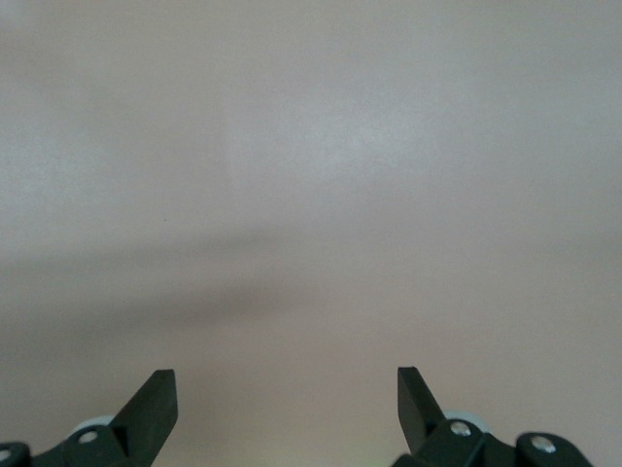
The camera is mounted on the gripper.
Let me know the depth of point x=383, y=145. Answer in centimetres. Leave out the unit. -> 59.2
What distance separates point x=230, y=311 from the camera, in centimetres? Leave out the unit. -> 61.8
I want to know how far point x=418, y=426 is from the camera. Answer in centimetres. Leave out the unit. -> 12.0
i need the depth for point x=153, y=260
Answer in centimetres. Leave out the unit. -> 59.9
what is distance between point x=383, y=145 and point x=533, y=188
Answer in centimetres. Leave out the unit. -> 26.0
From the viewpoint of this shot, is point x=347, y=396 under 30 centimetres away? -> No.
